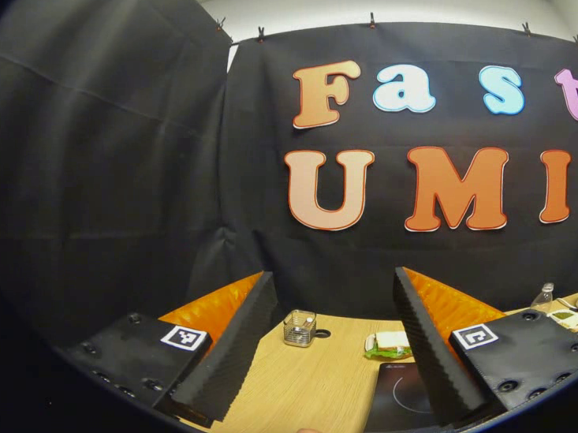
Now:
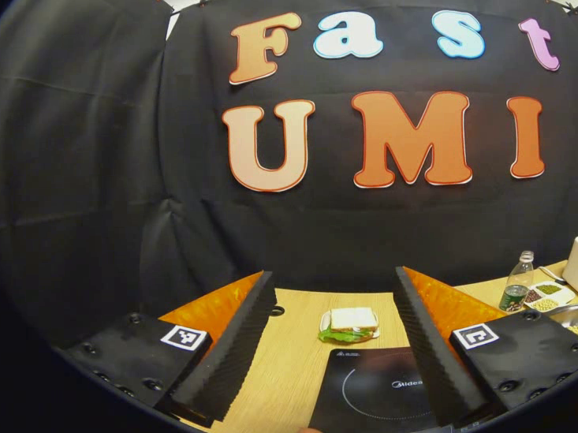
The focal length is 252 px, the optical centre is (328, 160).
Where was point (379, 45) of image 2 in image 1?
[432, 101]
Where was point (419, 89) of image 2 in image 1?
[466, 145]
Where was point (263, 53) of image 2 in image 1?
[326, 100]
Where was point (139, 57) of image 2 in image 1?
[203, 89]
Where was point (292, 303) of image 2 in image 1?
[337, 327]
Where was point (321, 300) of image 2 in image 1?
[364, 325]
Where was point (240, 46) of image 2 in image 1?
[303, 90]
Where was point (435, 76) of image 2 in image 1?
[481, 132]
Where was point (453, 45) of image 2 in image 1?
[497, 101]
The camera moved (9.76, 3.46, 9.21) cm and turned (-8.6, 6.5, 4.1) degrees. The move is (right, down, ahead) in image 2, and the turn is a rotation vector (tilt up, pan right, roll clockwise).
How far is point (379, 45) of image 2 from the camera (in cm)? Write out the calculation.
Match in image 1: (432, 101)
Lens distortion: too large to triangulate
Estimated depth ≈ 76.9 cm
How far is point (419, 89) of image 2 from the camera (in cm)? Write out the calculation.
Match in image 1: (466, 145)
Lens distortion: too large to triangulate
Estimated depth ≈ 72.1 cm
